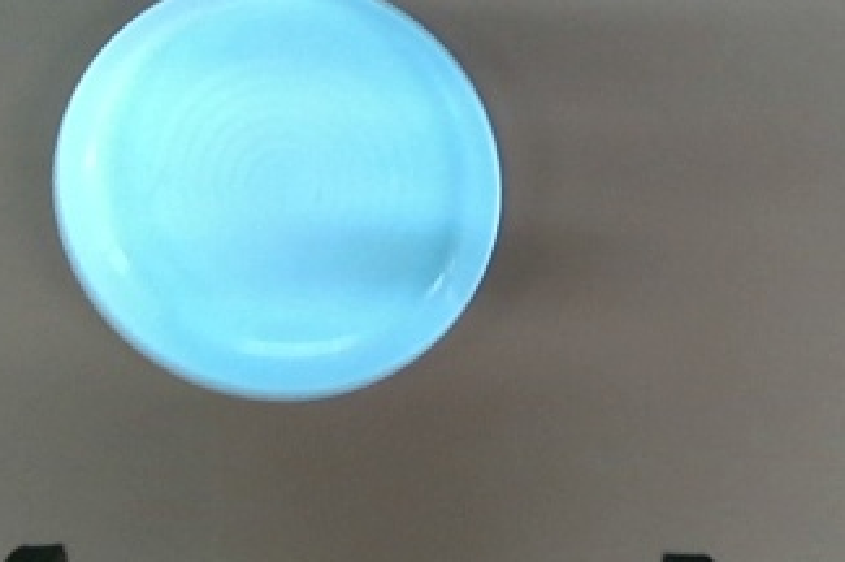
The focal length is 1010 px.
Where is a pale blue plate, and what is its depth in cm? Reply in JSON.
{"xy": [282, 183], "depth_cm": 43.6}
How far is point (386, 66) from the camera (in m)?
0.421
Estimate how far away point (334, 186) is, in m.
0.437
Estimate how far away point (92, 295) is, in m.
0.437
